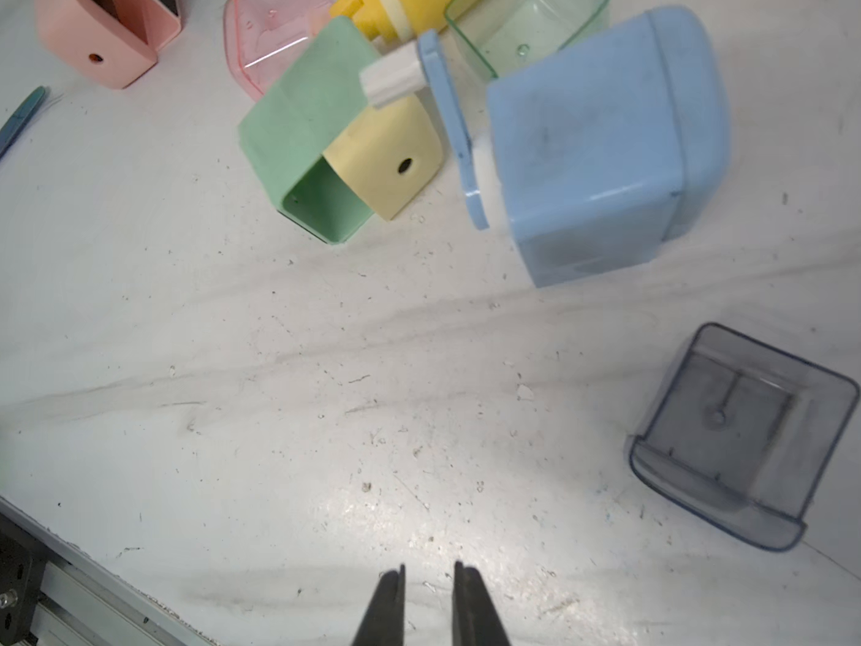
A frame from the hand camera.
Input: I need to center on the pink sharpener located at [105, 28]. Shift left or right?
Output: left
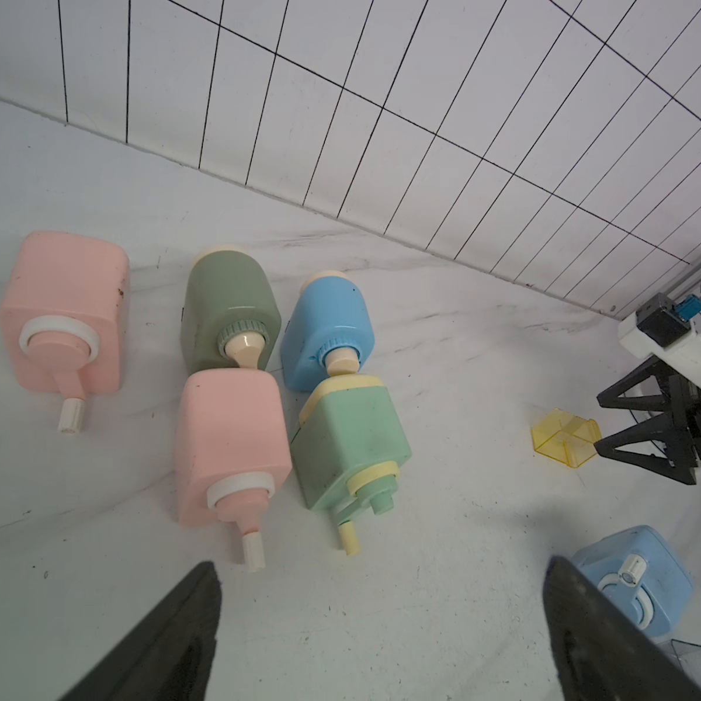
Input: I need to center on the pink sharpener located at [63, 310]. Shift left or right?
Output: left
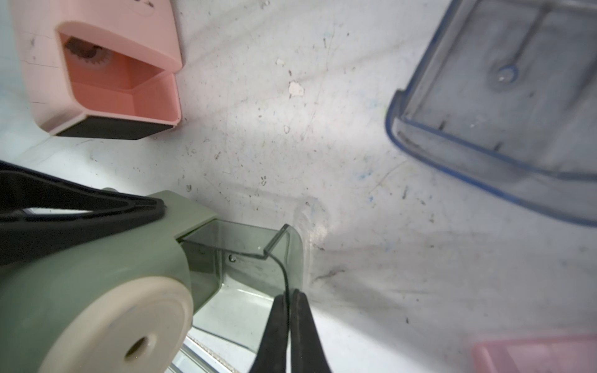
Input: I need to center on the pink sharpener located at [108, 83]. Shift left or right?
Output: left
